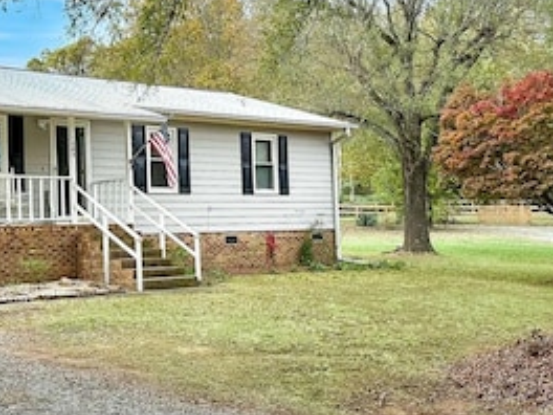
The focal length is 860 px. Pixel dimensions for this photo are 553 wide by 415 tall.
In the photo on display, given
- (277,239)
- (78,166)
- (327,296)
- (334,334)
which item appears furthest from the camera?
(277,239)

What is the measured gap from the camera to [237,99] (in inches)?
822

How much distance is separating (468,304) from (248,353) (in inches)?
214

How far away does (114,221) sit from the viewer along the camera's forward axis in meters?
14.4

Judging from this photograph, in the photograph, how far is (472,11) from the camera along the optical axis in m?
19.6

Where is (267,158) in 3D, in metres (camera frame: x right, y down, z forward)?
(-0.24, -1.08, 19.22)

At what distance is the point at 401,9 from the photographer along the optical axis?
66.3 feet

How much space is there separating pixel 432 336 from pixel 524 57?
1256cm

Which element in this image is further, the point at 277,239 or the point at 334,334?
the point at 277,239

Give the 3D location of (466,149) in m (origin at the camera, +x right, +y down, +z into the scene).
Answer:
(3.43, -1.07, 16.84)

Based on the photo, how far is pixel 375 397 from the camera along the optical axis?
20.7 ft

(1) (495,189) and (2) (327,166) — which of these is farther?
(2) (327,166)

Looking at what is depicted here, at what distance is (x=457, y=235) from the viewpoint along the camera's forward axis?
109 ft

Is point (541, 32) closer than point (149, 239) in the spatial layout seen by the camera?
No

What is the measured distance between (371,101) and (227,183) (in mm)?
4545

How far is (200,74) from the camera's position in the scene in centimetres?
3082

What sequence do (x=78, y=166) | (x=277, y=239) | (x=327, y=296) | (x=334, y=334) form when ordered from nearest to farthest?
1. (x=334, y=334)
2. (x=327, y=296)
3. (x=78, y=166)
4. (x=277, y=239)

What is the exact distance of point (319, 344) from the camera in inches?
339

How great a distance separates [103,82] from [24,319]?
9.87 m

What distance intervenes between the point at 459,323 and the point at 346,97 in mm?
10841

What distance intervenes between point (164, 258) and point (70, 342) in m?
6.19

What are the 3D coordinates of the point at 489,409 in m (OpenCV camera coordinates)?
(1.37, 1.33, 6.02)

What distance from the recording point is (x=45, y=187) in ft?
48.3
